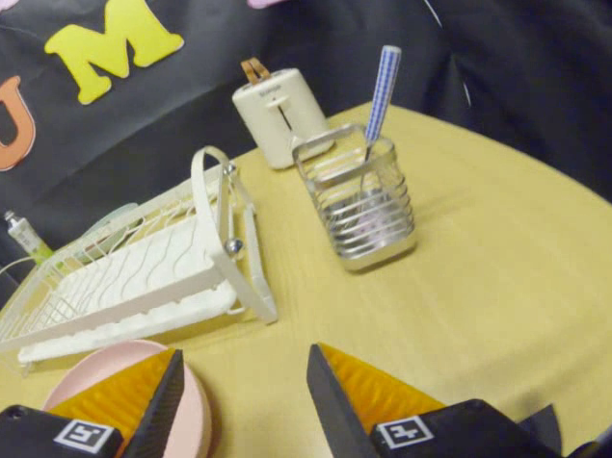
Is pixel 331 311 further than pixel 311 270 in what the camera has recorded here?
No

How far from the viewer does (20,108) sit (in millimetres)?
544

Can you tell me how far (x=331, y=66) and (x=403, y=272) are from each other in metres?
0.680

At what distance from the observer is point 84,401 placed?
7.1 cm

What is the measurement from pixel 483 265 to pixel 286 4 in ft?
2.589

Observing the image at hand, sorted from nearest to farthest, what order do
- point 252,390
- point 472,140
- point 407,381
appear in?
1. point 407,381
2. point 252,390
3. point 472,140

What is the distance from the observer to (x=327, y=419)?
0.331ft

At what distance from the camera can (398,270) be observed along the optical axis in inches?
9.94

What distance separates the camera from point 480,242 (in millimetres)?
233

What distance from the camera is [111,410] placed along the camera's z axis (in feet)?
0.235

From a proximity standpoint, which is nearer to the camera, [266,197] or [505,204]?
[505,204]

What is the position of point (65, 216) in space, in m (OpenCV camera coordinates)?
(-0.743, -0.050, 0.757)

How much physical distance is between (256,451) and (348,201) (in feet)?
0.715

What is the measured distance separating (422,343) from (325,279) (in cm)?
12.0

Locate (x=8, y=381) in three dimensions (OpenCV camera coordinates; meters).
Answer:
(-0.523, 0.335, 0.289)

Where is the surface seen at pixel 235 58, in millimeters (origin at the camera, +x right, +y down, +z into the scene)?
(-151, -490, 646)

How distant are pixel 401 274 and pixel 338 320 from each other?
0.220ft

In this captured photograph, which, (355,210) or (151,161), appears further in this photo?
(151,161)

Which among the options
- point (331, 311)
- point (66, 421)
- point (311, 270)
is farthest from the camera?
point (311, 270)

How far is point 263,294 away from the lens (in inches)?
10.10

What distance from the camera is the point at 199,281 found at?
0.722ft

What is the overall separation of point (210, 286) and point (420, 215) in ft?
0.694

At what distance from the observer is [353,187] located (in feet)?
0.747
